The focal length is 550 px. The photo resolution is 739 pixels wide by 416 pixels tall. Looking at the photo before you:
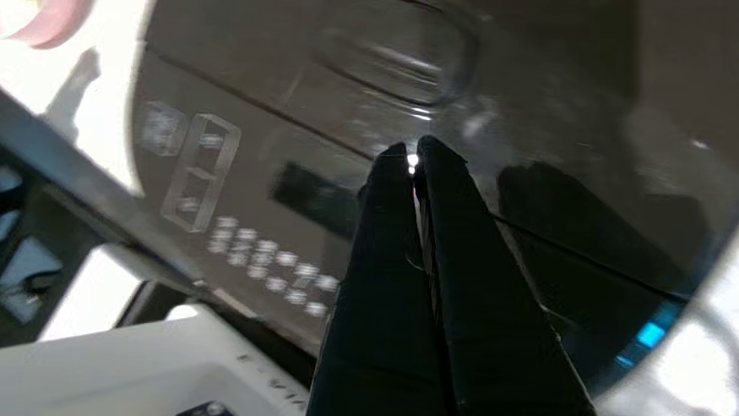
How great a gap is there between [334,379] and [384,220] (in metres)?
0.039

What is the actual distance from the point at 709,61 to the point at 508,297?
10.7 centimetres

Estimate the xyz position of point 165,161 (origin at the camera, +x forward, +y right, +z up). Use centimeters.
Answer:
(23.0, -8.6, 2.0)

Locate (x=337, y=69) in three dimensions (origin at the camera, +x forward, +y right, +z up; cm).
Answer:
(19.3, -1.1, 4.9)

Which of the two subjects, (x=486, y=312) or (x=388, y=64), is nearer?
(x=486, y=312)

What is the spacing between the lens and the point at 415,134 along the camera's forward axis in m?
0.181

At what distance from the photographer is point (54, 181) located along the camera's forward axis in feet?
1.695

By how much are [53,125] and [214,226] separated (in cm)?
38.1

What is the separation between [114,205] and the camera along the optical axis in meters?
0.489

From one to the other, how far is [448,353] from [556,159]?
0.101m

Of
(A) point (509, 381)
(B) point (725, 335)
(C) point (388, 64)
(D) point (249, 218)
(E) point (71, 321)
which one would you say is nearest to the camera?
(A) point (509, 381)

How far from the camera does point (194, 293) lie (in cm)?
44.6

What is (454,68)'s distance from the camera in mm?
175

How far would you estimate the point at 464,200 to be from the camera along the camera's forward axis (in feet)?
0.364

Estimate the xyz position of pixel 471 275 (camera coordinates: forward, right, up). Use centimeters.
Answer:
(9.3, 1.8, -1.1)

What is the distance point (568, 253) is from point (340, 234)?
0.078 m

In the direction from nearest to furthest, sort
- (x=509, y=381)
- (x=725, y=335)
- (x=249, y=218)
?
(x=509, y=381)
(x=249, y=218)
(x=725, y=335)

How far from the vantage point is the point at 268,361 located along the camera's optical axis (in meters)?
0.414

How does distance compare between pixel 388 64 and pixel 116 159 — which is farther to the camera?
pixel 116 159

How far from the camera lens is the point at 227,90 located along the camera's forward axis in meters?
0.216

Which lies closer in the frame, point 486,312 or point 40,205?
point 486,312

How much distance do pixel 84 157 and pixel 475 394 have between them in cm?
53.2

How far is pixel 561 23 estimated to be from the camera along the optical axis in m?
0.161
